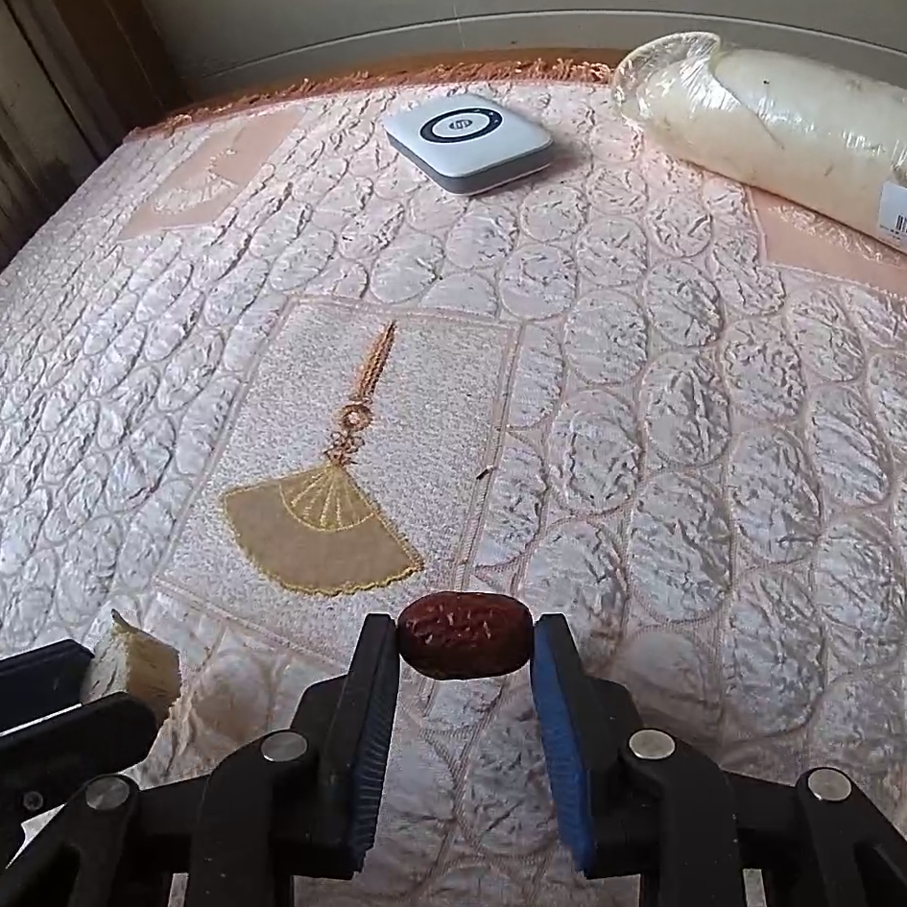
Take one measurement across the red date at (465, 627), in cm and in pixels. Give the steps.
True span ≈ 1.9 cm
Opposite edges: (465, 591), (465, 680)
Span in pixels = 680 − 591 = 89 px
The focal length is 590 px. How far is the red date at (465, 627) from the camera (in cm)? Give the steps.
Depth = focal length × true span / span in pixels = 590 × 1.9 / 89 = 12.6 cm
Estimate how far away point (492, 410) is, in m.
0.189
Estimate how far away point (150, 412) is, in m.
0.228
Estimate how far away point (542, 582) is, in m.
0.156
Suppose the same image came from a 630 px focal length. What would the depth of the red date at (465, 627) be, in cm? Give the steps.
Depth = focal length × true span / span in pixels = 630 × 1.9 / 89 = 13.4 cm
